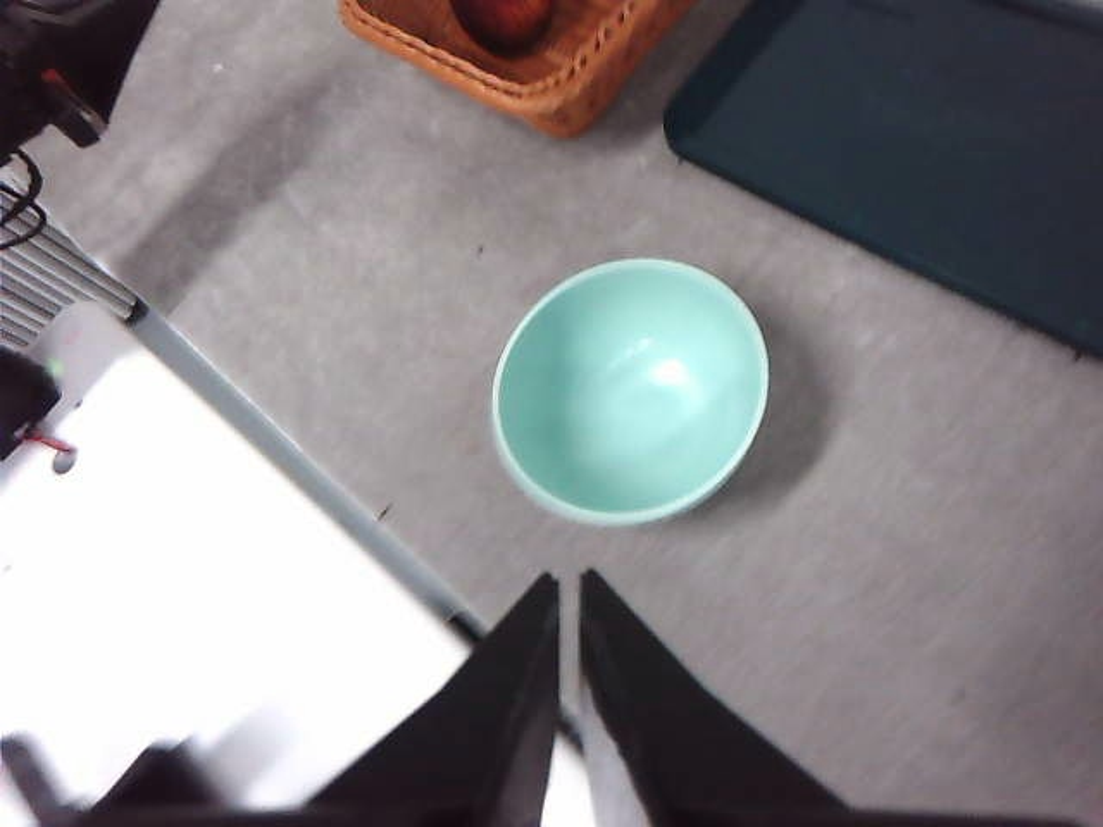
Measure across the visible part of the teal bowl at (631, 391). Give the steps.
Physical span ≈ 12.3 cm
Edge pixels: (492, 391), (767, 391)
Span in the image = 767 − 492 = 275 px
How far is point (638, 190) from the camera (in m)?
0.43
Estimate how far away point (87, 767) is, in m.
0.40
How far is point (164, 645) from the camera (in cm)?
41.3
